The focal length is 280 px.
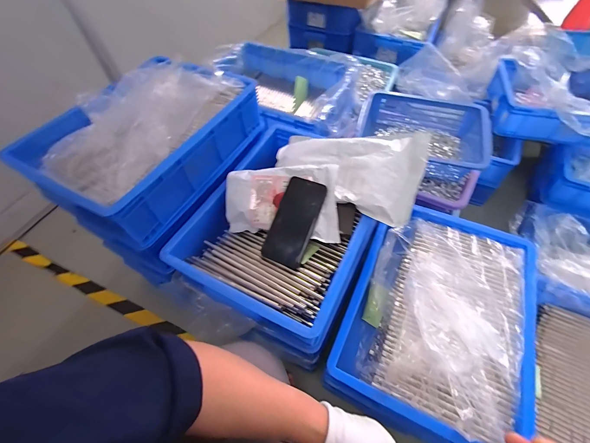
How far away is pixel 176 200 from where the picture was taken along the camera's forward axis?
0.515 metres

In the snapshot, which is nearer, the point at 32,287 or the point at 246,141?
the point at 246,141

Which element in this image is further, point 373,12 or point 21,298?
point 373,12

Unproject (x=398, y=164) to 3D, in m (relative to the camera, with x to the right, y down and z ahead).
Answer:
(0.190, -0.104, 0.516)

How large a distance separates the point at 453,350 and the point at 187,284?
47.8 cm

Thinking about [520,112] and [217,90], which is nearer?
[217,90]

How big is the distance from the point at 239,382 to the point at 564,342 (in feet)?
2.360

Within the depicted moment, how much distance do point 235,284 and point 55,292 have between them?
2.741 ft

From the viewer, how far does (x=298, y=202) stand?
1.709 ft

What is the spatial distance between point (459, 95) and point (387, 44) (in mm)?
365

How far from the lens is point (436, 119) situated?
3.156 ft

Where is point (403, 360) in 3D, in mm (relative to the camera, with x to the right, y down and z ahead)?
(177, 226, 454)

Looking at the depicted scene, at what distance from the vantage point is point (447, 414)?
42.3cm

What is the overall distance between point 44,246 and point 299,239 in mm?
1002

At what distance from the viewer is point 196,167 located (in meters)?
0.533

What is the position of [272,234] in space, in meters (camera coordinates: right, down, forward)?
(-0.041, 0.023, 0.510)

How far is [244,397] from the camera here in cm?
28.7

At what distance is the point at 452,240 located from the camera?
59.5 cm

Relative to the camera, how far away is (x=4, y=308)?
3.028 feet

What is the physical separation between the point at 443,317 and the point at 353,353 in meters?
0.183

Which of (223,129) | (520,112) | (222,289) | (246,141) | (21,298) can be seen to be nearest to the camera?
(222,289)

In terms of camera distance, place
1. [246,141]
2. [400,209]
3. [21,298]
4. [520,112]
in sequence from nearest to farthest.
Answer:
[400,209]
[246,141]
[520,112]
[21,298]

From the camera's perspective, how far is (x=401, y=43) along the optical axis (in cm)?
112.2
